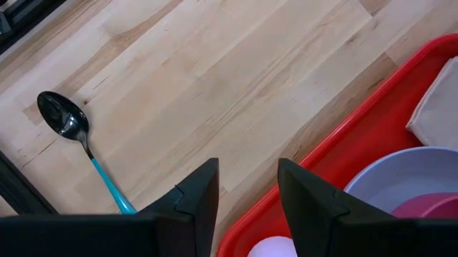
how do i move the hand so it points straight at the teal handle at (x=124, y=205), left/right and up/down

It needs 0.142 metres left and 0.131 metres down.

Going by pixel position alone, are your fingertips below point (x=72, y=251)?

No.

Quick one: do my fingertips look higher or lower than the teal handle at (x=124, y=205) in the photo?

The fingertips are higher in the photo.

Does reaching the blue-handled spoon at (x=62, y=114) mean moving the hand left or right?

Confirmed: left.

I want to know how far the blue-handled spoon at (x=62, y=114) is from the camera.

The camera is 0.268 metres from the blue-handled spoon at (x=62, y=114).

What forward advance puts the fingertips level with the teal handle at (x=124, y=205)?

0.140 metres.

